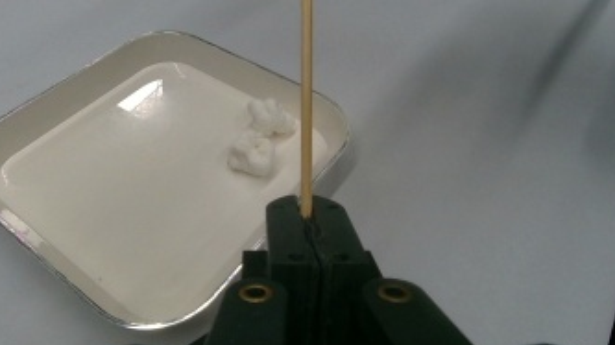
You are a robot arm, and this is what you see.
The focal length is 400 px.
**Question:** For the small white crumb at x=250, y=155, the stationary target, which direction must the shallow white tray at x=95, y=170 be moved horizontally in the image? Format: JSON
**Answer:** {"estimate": "right"}

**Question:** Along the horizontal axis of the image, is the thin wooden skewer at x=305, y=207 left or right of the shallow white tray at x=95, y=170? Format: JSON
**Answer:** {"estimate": "right"}

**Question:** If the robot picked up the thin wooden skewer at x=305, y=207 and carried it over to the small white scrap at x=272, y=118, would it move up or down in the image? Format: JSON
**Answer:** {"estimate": "up"}

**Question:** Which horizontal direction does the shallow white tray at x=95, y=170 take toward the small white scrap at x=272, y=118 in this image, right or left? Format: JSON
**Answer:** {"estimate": "right"}

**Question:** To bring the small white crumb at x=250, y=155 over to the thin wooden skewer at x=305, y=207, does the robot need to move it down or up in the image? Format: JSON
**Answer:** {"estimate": "down"}

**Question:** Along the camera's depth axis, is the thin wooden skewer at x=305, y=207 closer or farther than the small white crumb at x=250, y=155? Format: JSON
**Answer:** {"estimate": "closer"}

